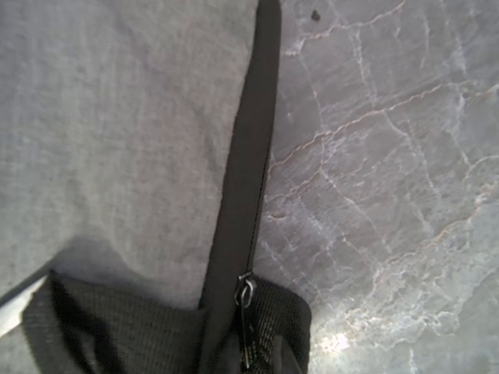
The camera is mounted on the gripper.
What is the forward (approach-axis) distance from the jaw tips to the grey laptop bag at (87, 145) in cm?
1.1
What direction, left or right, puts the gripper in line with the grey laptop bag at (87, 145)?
left
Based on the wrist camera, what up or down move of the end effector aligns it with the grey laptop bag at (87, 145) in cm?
up: 7.1
